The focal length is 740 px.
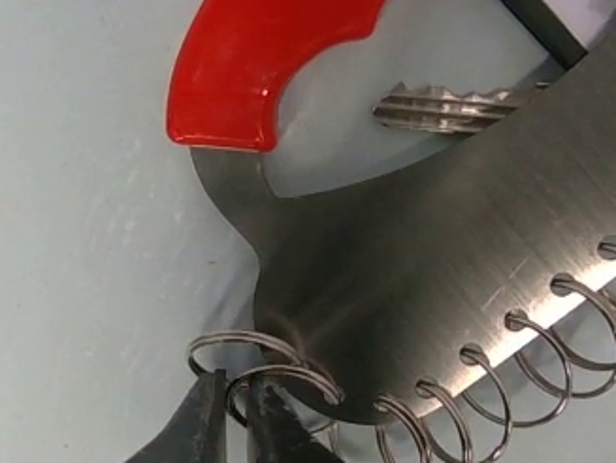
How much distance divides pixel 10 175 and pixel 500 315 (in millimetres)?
103

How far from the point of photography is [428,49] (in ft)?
0.472

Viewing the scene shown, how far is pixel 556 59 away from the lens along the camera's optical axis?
0.473ft

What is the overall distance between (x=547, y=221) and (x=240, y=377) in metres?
0.068

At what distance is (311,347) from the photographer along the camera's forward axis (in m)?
0.151

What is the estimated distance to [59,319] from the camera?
155 millimetres

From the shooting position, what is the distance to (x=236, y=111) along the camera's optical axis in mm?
143

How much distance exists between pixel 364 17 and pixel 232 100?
0.093ft

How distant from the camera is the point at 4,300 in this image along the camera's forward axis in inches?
6.07

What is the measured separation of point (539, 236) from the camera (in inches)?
5.72

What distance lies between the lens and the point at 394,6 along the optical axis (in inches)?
5.61

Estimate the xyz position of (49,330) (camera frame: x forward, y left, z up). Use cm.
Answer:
(15.6, 5.6, -2.1)

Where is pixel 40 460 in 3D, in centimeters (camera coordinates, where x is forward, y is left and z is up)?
(16.2, 6.2, -5.3)

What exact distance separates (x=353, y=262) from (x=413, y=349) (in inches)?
0.85

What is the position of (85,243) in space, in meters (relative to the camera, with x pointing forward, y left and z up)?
(0.151, 0.047, -0.003)

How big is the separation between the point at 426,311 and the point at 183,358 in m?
0.052

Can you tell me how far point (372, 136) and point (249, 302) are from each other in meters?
0.042

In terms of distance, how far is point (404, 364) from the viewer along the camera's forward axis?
15.1 centimetres
